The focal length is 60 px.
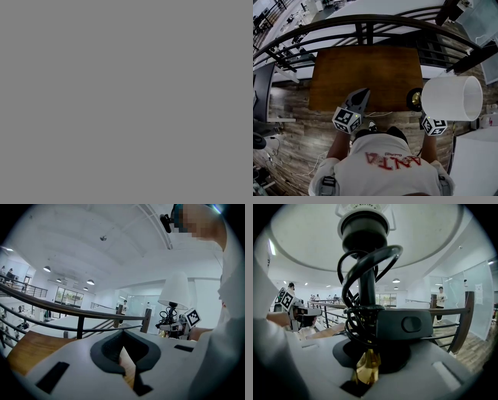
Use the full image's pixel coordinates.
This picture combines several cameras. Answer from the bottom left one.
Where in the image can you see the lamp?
(174,292)

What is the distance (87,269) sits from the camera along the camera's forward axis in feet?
11.978

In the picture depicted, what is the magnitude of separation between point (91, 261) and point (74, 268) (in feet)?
6.265

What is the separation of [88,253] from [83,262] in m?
0.973

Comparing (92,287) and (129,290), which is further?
(92,287)

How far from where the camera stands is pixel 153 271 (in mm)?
1654

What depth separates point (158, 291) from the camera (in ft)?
10.228

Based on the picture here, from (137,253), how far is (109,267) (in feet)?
6.646

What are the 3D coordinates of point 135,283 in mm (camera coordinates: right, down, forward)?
(504, -682, 2094)

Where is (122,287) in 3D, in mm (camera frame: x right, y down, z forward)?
(-18, -717, 2771)

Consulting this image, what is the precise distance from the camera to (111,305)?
138.87 inches

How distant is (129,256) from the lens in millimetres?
2366

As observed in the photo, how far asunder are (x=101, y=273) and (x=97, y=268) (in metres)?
0.513

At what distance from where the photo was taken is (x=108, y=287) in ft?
12.108

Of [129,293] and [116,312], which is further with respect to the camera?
[129,293]

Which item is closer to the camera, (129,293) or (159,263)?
(159,263)

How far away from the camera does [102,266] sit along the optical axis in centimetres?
332.5

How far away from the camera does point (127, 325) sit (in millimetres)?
3886
